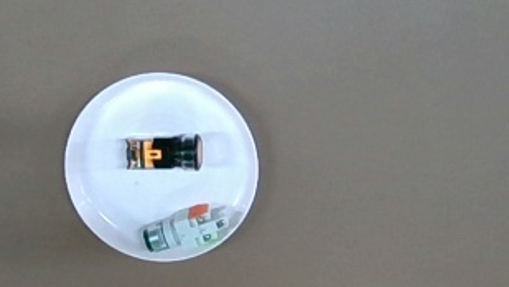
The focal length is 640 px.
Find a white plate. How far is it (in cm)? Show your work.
Pixel: (117, 200)
Edge pixels: (65, 167), (257, 167)
Span in pixels = 257 - 65 = 192 px
Actual span ≈ 18.5 cm
Distance from the camera = focal length × actual span / span in pixels = 640 × 18.5 / 192 = 61.7 cm
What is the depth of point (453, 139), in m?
0.621
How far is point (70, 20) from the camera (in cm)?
58.9
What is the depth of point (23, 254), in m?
0.652
